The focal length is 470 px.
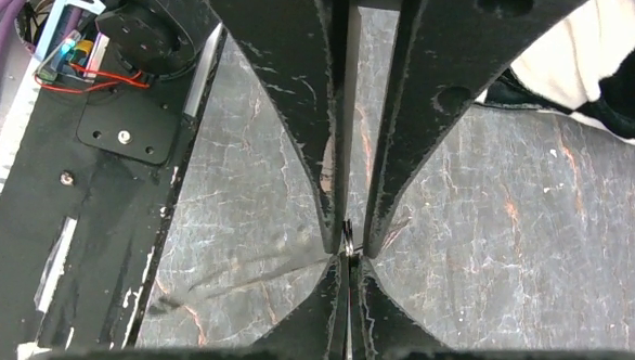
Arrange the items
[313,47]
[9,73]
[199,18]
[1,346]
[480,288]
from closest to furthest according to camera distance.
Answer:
[313,47]
[199,18]
[1,346]
[9,73]
[480,288]

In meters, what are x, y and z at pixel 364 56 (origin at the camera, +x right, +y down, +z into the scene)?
(0.049, -0.123, 0.478)

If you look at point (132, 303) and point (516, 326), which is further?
point (516, 326)

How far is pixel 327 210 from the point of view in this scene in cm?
13.8

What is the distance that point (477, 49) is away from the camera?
7.5 cm

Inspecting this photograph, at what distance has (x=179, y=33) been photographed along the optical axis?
0.30m

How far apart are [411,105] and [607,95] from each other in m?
0.47

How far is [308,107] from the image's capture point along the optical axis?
0.10m

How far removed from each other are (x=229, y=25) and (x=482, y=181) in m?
0.45

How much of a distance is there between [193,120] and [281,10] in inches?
14.11

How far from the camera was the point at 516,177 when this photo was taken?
0.51m

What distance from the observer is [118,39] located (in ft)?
1.08

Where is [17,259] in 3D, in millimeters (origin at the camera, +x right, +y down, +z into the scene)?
(-219, 59, 358)

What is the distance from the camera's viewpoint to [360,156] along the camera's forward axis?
0.46 meters

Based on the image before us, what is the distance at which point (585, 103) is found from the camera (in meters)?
0.48

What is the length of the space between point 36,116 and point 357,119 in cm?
26.8

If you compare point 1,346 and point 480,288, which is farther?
point 480,288

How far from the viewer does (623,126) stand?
1.623 ft

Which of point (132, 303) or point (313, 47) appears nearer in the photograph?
point (313, 47)

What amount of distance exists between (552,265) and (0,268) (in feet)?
1.68

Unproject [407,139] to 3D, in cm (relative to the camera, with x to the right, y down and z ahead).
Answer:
(2.1, -0.9, 10.7)

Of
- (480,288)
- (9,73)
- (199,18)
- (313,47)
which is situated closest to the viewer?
(313,47)

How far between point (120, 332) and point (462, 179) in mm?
348
